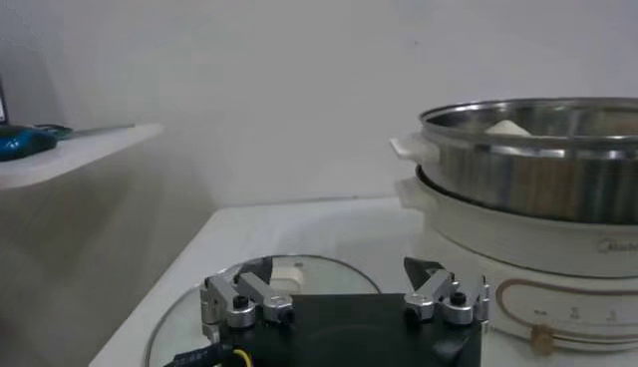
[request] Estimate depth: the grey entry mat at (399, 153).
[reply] no grey entry mat in this image
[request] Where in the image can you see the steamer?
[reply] (528, 160)
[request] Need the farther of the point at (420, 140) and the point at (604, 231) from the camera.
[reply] the point at (420, 140)
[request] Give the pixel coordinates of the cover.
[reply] (300, 274)
